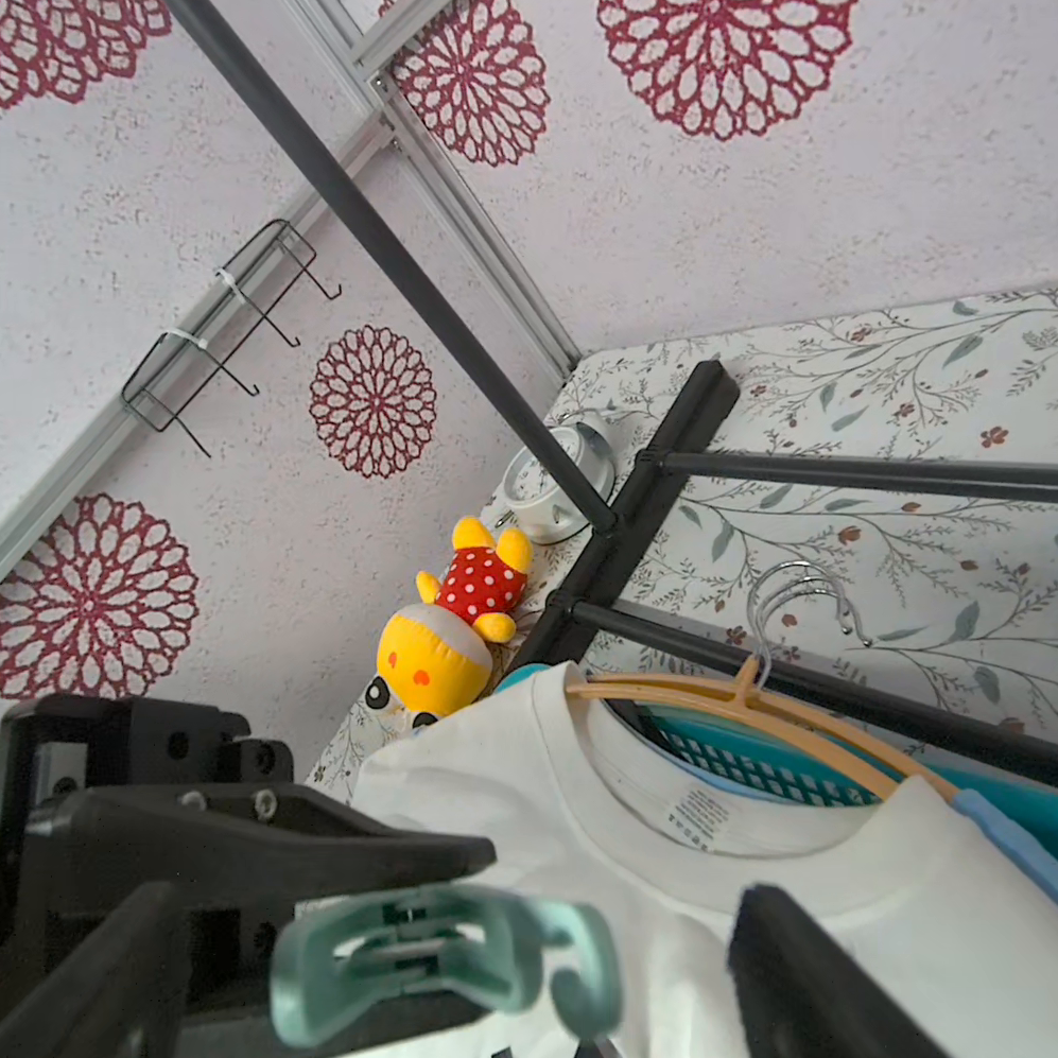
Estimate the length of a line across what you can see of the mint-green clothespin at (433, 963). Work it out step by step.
Actual span ≈ 5.7 cm
Endpoints: (272, 968), (615, 958)
Apparent span = √((615 − 272)² + (968 − 958)²) = 343 px
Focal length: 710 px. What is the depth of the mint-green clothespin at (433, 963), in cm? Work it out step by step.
Distance from the camera = focal length × actual span ÷ apparent span = 710 × 5.7 ÷ 343 = 11.8 cm
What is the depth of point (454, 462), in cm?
93.2
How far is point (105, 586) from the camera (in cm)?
71.4
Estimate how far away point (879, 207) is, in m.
0.600
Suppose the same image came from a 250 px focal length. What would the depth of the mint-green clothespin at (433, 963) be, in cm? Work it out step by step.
Distance from the camera = focal length × actual span ÷ apparent span = 250 × 5.7 ÷ 343 = 4.2 cm
